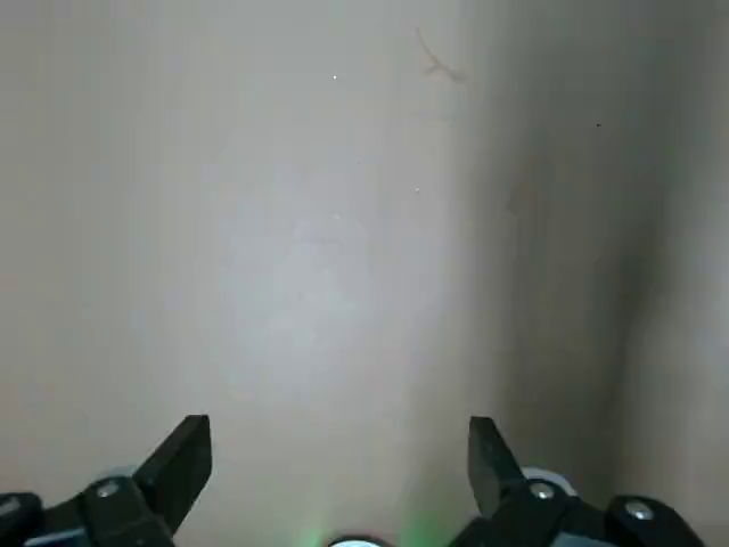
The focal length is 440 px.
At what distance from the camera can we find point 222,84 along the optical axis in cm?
56.1

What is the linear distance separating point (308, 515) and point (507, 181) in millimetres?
590

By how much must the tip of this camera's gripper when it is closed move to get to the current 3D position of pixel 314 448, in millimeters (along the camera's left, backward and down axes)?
(71, -518, 207)

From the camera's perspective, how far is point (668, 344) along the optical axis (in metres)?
0.598

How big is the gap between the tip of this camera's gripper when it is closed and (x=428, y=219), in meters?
0.454

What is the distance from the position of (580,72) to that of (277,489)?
0.725 meters

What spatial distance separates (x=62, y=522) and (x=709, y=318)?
0.717 meters

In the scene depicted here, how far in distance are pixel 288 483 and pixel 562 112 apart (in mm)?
658

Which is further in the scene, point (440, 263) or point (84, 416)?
point (84, 416)

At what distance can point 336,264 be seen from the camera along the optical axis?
1.983ft

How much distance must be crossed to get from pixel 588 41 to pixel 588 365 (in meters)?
0.415

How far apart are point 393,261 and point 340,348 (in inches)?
5.79

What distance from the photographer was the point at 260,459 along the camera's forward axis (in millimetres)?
686

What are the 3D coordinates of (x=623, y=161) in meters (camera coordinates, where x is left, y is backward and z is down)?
(-0.321, -0.548, -0.148)

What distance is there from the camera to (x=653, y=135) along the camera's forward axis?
0.538 metres

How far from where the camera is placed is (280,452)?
68.0cm

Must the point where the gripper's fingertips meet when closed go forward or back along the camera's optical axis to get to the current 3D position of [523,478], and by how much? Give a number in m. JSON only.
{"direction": "back", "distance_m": 0.051}

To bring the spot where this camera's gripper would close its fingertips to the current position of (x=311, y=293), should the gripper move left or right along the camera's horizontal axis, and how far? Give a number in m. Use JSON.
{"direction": "left", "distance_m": 0.068}

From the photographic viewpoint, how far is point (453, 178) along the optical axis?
0.568m

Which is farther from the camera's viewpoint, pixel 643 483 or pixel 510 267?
pixel 643 483

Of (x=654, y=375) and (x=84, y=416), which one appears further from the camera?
(x=84, y=416)

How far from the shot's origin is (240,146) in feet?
1.893

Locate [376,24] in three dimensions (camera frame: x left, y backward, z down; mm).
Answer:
(-12, -532, -310)

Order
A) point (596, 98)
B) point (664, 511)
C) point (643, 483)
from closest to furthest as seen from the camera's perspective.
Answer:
1. point (664, 511)
2. point (596, 98)
3. point (643, 483)

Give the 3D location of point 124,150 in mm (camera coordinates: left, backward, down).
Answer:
(325, -589, -173)

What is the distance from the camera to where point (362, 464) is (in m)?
0.674

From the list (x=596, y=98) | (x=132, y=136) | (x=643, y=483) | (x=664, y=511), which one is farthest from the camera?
(x=643, y=483)
